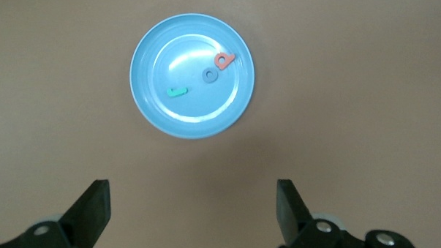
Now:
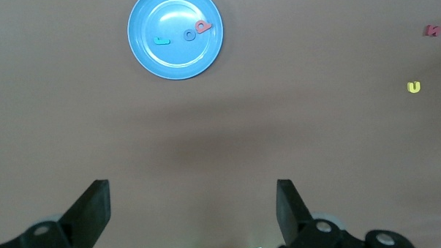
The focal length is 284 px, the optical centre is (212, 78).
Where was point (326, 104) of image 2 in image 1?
[414, 120]
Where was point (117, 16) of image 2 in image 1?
[115, 74]
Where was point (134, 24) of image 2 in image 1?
[137, 79]
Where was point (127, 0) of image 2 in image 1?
[123, 52]
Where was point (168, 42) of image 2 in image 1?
[185, 91]
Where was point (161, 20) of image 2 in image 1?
[171, 66]
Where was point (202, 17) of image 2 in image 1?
[220, 49]
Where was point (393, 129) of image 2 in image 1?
out of view
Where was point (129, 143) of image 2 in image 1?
[165, 235]
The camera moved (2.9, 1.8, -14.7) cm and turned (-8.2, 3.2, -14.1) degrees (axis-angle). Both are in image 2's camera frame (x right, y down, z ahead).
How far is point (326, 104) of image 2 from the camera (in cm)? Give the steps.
In image 1: (414, 120)
Lens distortion: small
With the camera's turn undone = (414, 120) rotated by (8.2, -3.2, 14.1) degrees = (377, 122)
Parallax in x = 377 - 326 = 51 px
Pixels from centre = 377 - 212 = 165 px
Depth = (focal length * move right - pixels from centre * move ahead) / parallax = (284 * 2.9 - 165 * (-14.7)) / 51 = (823.6 - (-2425.5)) / 51 = 3249.1 / 51 = 63.7 cm
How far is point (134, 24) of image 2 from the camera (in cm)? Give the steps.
In image 1: (137, 79)
Lens distortion: small
With the camera's turn undone = (137, 79) rotated by (8.2, -3.2, 14.1) degrees = (126, 17)
Parallax in x = 126 - 134 = -8 px, too small to triangulate
Depth ~ 59.0 cm
